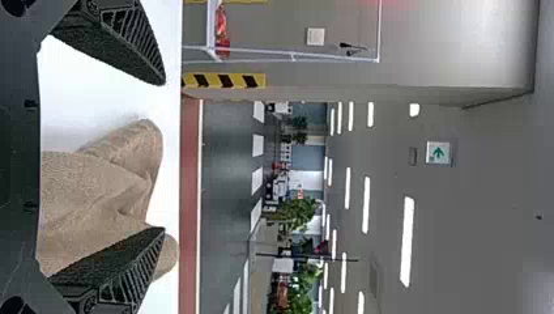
(1) How far back from the lens is the towel at (98, 190)?
Solution: 0.31 meters
(2) I need to know which of pixel (434, 278) and pixel (285, 157) is farther from the camera.
Solution: pixel (285, 157)
(3) How much distance separates the camera from pixel (214, 21)?
Solution: 1.87 meters
(4) Between pixel (285, 157) and the towel at (98, 190), what's the distance?
Solution: 10.13 meters
(5) If you measured from the camera, would pixel (200, 55) or pixel (157, 30) be closer?
Solution: pixel (157, 30)
(6) How far from the camera would you say pixel (471, 55) is?
Solution: 1.98 meters
(7) Checking: how far is pixel (284, 72) from my camera right now?
Solution: 2.10 meters
(8) need distance pixel (434, 278) to pixel (157, 30)
Solution: 3.75 meters
